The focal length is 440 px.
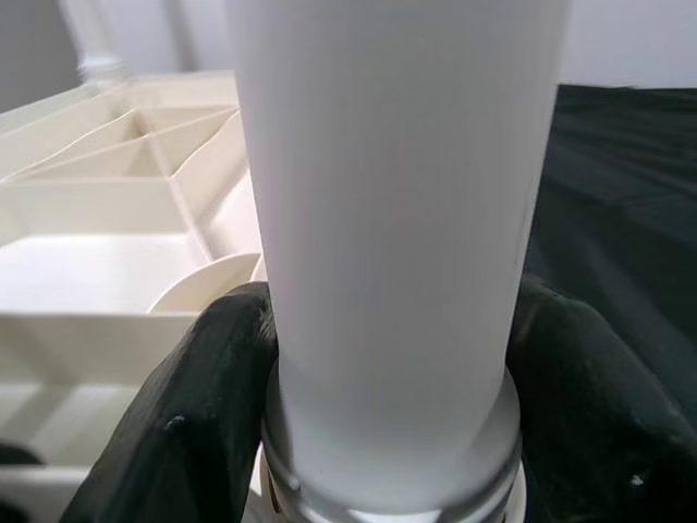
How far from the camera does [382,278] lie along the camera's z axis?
0.175ft

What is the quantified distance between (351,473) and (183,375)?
0.03m

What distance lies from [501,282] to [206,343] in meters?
0.04

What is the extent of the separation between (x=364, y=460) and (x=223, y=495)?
20 mm

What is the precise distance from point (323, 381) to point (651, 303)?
0.28 metres

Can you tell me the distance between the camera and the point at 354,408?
0.06 m

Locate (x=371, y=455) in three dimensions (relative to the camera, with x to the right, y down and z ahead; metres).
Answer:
(0.003, 0.028, 0.063)

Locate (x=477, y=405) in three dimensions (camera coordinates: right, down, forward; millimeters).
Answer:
(19, 21, 63)

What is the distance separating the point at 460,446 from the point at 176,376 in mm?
41

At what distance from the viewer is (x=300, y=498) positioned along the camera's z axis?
68 mm

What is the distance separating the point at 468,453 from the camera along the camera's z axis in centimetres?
6.4

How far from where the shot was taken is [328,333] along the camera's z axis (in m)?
0.06

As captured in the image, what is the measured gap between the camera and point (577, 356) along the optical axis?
0.202 feet

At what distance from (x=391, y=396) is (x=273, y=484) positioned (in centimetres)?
3.1

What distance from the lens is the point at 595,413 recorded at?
59 millimetres

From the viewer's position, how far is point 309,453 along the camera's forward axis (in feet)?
0.22

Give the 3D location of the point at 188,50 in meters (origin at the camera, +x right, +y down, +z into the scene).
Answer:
(-0.224, -0.292, 0.618)

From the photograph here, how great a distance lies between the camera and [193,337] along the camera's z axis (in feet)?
0.22
